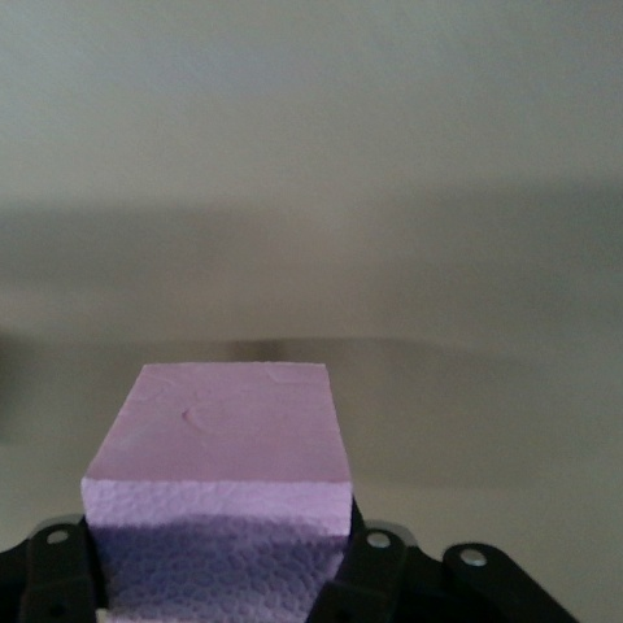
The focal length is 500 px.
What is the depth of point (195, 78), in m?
0.177
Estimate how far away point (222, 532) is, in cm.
12.2
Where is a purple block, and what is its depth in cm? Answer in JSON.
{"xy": [217, 483], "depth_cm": 11.8}
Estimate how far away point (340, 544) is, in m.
0.121
